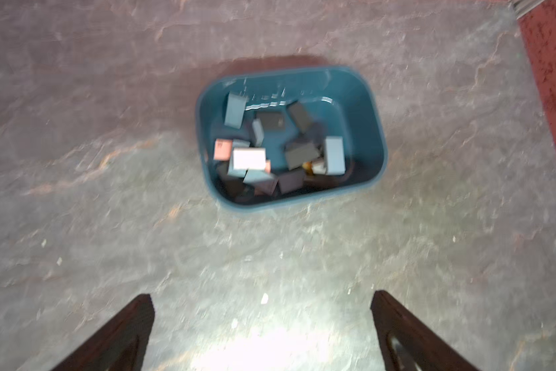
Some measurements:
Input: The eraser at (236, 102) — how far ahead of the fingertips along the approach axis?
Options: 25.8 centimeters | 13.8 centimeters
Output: 25.8 centimeters
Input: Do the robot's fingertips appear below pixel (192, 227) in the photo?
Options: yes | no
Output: yes
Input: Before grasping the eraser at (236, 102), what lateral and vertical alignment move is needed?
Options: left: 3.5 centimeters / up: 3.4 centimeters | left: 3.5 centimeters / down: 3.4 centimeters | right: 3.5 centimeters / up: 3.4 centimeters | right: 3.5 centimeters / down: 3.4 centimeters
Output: left: 3.5 centimeters / up: 3.4 centimeters
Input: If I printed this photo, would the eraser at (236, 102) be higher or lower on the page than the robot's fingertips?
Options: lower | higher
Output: higher
